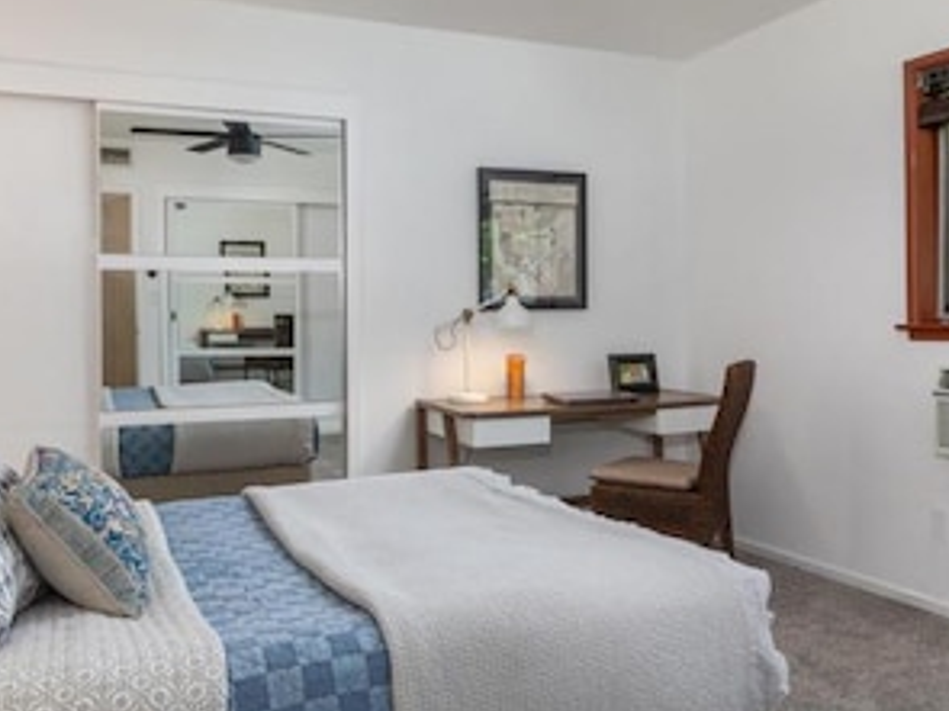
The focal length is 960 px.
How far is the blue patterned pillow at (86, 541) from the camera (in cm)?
171.5
